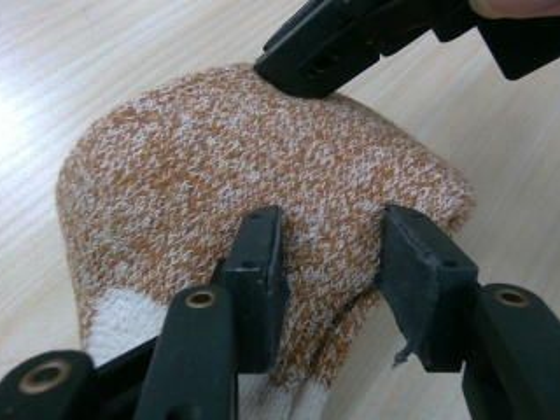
Who is nearer to the camera, the spot at (51,76) or the orange-and-white knitted sock at pixel (254,175)?
Answer:
The orange-and-white knitted sock at pixel (254,175).
How much distance lies between the spot at (452,345) and the orange-and-white knitted sock at pixel (254,175), point to point?
Answer:
6.1cm.
how far is the spot at (219,258) from the spot at (461,198) in real life
Answer:
6.6cm.
